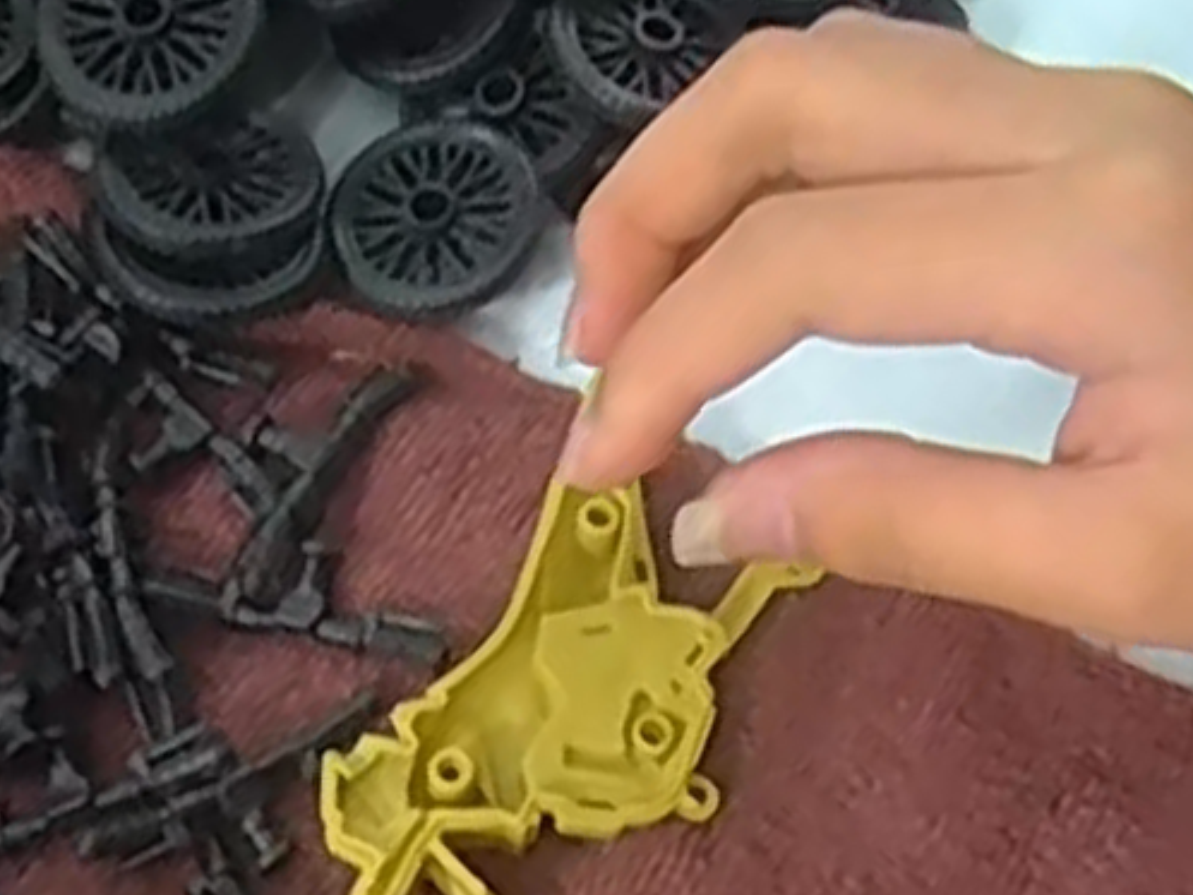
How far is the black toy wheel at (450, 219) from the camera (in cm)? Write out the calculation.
Opposite edges: (328, 219), (544, 219)
Actual span ~ 3.8 cm
Apparent span = 544 - 328 = 216 px
Focal length ~ 1680 px
Depth = focal length * actual span / apparent span = 1680 * 3.8 / 216 = 29.6 cm
